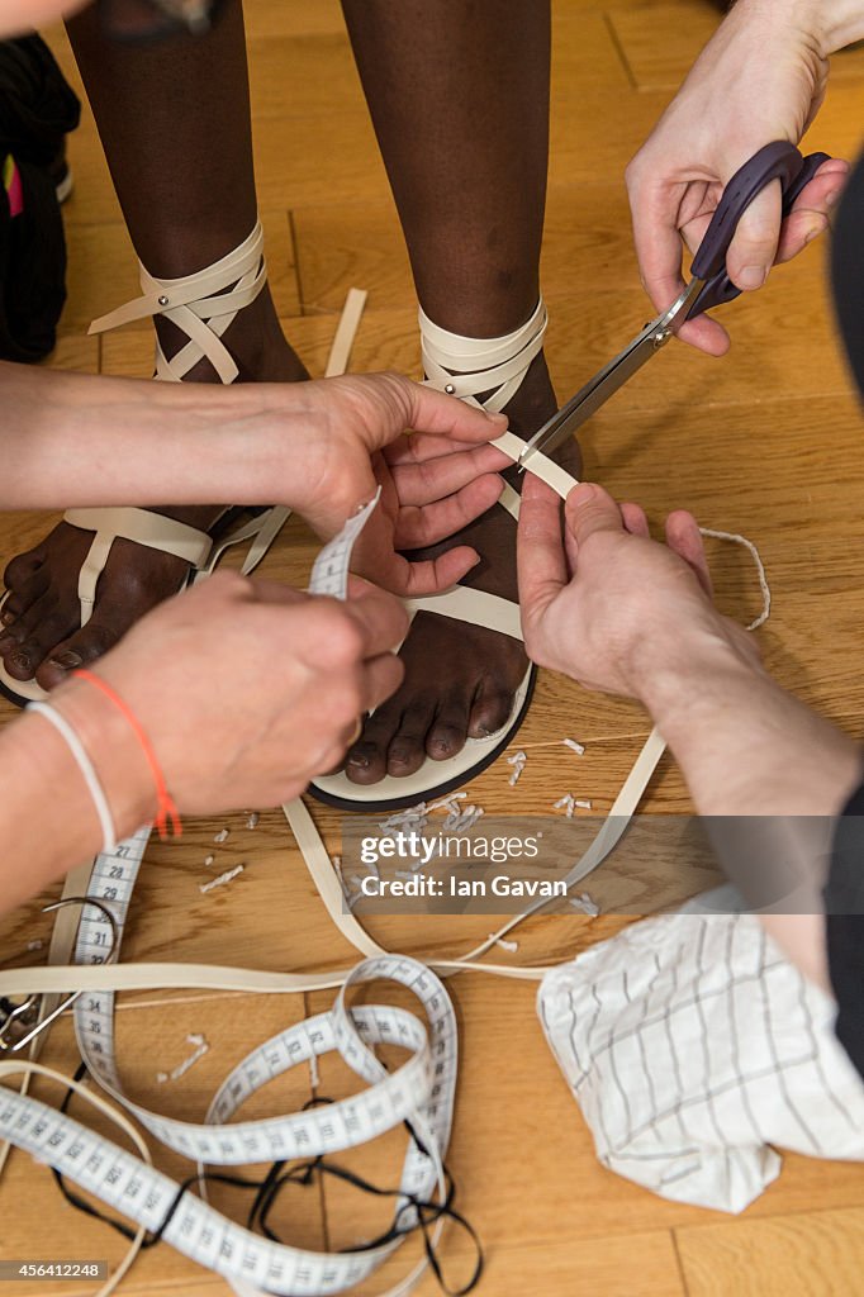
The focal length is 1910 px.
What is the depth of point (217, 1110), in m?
0.808
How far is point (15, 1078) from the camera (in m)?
0.832
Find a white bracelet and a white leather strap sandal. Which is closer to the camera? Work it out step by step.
White bracelet: pixel (84, 769), depth ≈ 68.5 cm
White leather strap sandal: pixel (461, 602), depth ≈ 92.7 cm
Depths: 68.5 < 92.7
Closer to the camera: white bracelet
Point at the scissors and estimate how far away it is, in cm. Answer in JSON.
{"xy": [696, 290], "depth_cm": 81.8}
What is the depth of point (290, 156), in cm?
117.2
